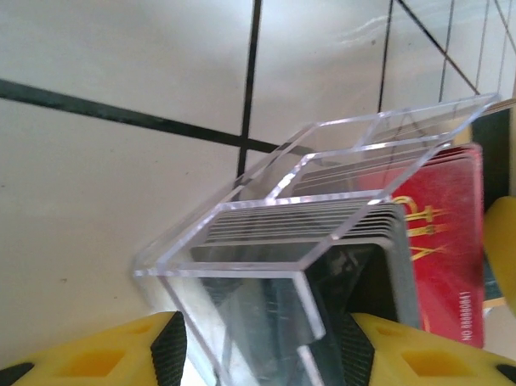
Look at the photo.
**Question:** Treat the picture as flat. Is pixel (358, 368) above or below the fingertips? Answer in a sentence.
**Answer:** In the picture, pixel (358, 368) is below the fingertips.

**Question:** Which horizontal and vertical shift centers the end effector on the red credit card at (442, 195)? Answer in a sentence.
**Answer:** The end effector points straight at the red credit card at (442, 195) after shifting 5.4cm right and 3.0cm up.

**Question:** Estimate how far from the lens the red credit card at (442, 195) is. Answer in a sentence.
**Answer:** In camera coordinates, the red credit card at (442, 195) has a depth of 10.1cm.

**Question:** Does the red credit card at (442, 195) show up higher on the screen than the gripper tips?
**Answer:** Yes.

